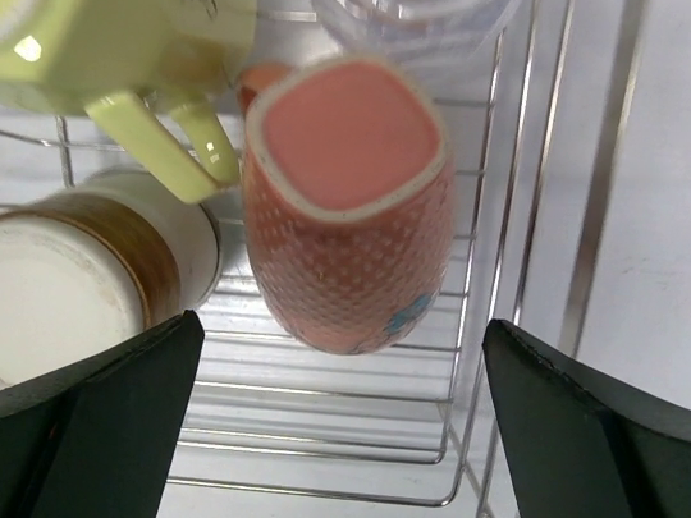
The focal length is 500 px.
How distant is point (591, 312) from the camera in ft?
0.867

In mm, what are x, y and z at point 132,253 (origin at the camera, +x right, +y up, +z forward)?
(-70, 2, 168)

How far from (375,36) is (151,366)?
0.100 metres

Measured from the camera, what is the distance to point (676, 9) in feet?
0.716

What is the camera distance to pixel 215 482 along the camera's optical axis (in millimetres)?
320

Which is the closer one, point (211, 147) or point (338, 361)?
point (211, 147)

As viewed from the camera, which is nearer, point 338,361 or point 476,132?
point 476,132

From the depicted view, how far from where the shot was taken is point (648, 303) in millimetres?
261

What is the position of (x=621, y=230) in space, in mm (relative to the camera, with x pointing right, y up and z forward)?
(141, 14, 250)

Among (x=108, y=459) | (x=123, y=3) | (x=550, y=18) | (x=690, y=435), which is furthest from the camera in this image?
(x=550, y=18)

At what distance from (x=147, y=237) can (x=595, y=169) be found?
0.206m

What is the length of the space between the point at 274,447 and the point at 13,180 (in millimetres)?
210

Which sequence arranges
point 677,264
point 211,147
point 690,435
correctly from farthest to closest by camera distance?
1. point 677,264
2. point 211,147
3. point 690,435

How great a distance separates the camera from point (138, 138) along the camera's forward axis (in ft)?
0.499

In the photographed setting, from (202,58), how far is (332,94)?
0.059m

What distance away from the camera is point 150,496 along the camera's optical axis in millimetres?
117

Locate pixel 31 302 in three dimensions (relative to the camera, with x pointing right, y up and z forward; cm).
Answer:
(-9.9, -1.4, 16.0)

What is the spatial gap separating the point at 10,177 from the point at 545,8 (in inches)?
11.01

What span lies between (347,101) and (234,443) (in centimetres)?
24.6

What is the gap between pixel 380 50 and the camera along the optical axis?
134 mm

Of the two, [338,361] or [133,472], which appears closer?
[133,472]

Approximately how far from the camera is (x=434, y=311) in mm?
272

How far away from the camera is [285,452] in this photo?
30.7 cm
